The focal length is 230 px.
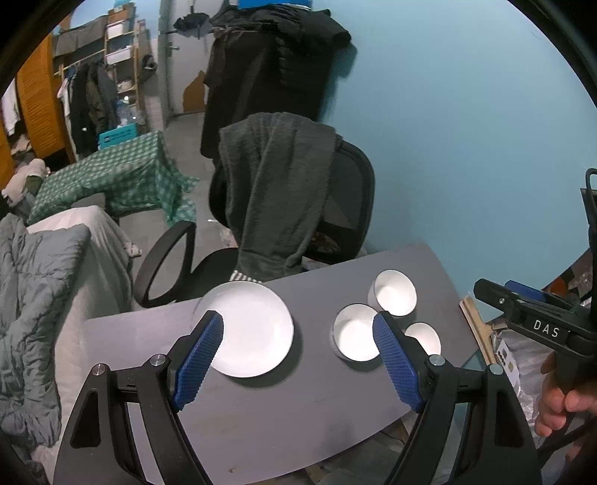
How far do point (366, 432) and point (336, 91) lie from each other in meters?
1.15

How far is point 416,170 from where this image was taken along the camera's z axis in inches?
23.70

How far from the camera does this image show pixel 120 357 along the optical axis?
0.31m

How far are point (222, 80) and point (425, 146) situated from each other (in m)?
0.76

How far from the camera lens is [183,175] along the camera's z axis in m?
1.59

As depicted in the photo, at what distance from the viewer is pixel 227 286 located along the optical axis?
0.40m

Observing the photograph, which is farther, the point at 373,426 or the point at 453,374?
the point at 373,426

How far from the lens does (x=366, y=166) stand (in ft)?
1.63

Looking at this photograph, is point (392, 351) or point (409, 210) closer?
point (392, 351)

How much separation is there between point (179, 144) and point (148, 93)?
2.243 feet

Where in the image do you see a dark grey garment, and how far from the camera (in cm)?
(276, 194), 57.6 cm

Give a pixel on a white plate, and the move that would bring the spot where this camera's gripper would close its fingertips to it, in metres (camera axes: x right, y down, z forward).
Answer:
[251, 332], offset (-0.086, 0.116, 0.270)

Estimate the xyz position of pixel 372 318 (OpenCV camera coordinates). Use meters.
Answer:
(0.148, 0.133, 0.424)

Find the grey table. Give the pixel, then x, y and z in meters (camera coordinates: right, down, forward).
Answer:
[261, 418], at (-0.064, 0.291, 0.317)

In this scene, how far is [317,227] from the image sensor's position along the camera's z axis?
0.64m

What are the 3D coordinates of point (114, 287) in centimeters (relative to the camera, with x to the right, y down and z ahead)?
(-89.8, 17.7, 84.5)

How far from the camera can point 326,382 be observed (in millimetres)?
376

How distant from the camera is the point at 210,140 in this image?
1.02 meters

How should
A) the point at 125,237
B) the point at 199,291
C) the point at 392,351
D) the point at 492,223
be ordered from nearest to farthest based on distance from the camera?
the point at 392,351, the point at 492,223, the point at 199,291, the point at 125,237

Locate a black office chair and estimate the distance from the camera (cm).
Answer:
(335, 209), 58.8 cm

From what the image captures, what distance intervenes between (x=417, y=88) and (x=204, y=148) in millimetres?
1081

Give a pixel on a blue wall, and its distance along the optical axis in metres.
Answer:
(466, 131), 0.400 metres
